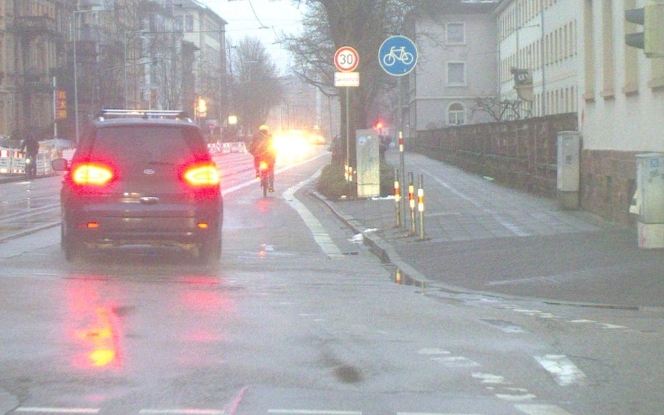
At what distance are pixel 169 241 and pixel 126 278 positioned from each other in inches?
26.9

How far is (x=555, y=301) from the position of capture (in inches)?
812

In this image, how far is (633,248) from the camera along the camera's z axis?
25.7 m

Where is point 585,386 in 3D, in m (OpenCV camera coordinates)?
(1.58, 1.11, 13.29)

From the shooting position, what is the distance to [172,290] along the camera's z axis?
21052mm

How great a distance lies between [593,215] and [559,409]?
21314mm

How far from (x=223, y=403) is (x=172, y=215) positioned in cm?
1219

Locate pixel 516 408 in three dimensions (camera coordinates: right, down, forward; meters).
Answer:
(1.05, 1.15, 12.23)

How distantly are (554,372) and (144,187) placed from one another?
1082 centimetres

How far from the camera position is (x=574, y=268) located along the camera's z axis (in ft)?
76.6

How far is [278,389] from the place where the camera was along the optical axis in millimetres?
12893

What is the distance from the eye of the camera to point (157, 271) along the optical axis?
2433cm

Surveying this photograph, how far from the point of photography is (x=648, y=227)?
28434mm

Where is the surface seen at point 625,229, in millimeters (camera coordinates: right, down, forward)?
(3995, 299, 29026)

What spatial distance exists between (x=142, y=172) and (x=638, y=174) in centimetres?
843

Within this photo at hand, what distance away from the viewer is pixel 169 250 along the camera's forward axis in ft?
80.3

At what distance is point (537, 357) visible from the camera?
14.7m
